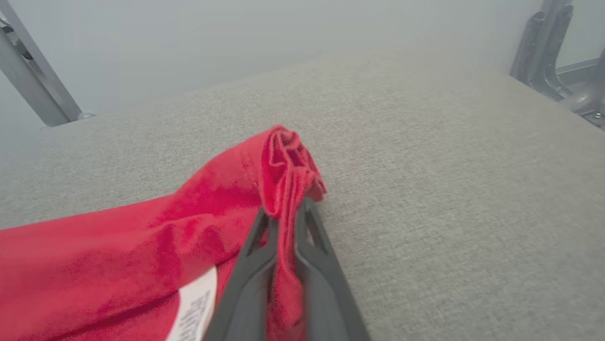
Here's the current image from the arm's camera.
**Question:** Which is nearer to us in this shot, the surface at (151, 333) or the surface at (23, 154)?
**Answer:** surface at (151, 333)

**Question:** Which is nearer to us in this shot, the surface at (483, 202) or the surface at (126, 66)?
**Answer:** surface at (483, 202)

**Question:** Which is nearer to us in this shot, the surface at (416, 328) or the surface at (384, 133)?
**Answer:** surface at (416, 328)

